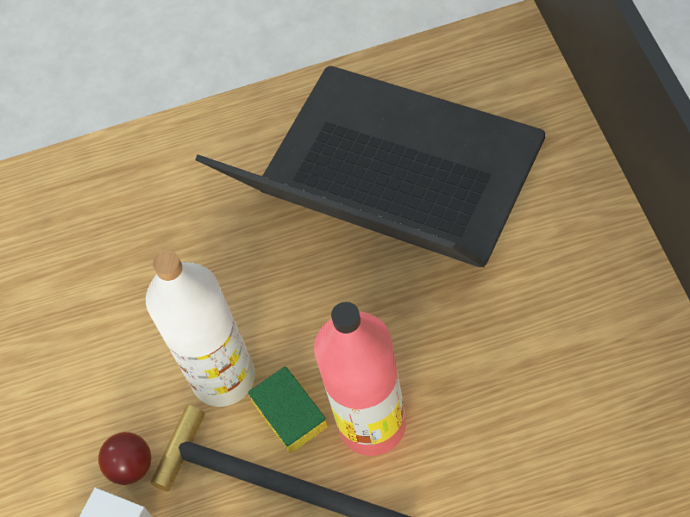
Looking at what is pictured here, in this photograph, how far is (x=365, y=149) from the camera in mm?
1702

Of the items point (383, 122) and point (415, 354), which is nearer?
point (415, 354)

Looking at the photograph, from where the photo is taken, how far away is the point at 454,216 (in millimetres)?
1628

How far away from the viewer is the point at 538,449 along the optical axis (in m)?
1.460

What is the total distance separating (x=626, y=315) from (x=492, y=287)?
0.591 ft

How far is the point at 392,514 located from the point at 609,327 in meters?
0.383

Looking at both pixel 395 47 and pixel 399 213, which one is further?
pixel 395 47

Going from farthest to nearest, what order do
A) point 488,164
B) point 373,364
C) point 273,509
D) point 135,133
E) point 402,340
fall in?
point 135,133
point 488,164
point 402,340
point 273,509
point 373,364

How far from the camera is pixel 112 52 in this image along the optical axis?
2885 mm

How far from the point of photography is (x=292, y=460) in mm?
1490

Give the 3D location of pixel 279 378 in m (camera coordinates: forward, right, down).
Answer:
(1.515, -0.086, 0.157)

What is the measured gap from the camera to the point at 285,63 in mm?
2806

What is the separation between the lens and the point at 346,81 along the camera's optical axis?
1.770 meters

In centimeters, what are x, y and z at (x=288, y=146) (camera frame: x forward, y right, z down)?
(172.2, -8.4, -16.5)

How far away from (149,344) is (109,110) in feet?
4.333

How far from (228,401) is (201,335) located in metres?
0.194

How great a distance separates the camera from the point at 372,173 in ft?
5.511
